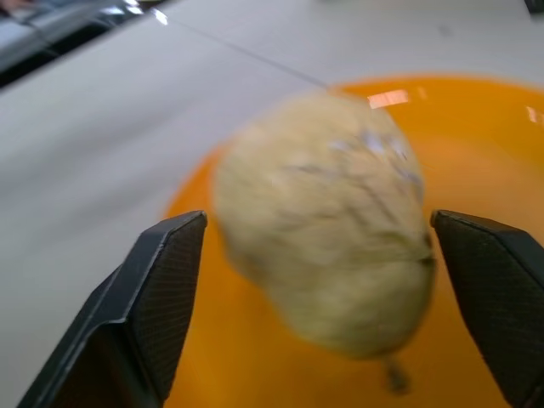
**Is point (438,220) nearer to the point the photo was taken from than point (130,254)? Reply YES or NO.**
NO

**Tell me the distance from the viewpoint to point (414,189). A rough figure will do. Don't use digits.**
nine centimetres

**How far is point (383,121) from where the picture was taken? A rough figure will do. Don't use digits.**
ten centimetres

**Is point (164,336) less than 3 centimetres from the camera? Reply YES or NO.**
NO

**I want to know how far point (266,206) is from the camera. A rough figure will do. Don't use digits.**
nine centimetres

